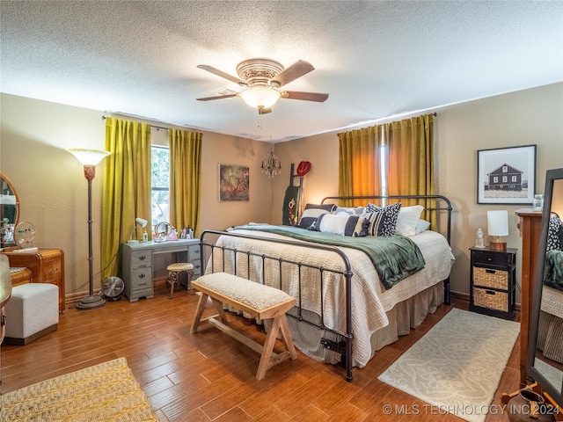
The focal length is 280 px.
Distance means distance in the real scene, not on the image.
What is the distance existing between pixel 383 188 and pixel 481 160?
46.1 inches

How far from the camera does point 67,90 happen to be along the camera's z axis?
2.96 m

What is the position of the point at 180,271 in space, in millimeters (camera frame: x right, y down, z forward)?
(-1319, 789, 3717)

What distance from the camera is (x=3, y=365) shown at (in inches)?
84.0

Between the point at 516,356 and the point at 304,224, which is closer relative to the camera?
the point at 516,356

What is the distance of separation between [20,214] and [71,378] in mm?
2218

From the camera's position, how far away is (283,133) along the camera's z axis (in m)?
4.83

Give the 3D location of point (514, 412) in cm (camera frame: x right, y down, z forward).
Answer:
(98, 85, 120)

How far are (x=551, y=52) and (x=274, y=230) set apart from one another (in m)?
2.79

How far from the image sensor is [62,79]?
2.68 metres

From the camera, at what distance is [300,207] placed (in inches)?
201

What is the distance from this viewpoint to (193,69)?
2.47 m

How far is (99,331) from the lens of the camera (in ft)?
8.95

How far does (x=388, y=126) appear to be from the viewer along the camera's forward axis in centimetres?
393

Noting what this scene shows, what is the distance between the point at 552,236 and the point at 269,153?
4429 millimetres

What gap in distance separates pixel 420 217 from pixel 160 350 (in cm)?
327

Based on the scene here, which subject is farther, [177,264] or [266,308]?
[177,264]

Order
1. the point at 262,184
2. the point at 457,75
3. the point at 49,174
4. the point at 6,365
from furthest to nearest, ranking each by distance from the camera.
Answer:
1. the point at 262,184
2. the point at 49,174
3. the point at 457,75
4. the point at 6,365

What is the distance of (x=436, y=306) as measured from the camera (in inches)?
126

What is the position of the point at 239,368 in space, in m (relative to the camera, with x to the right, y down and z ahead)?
(-0.31, 1.17, 2.10)

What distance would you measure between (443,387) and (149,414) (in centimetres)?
182

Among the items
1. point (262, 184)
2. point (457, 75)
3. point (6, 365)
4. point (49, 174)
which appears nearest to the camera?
point (6, 365)

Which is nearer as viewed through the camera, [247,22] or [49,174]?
[247,22]
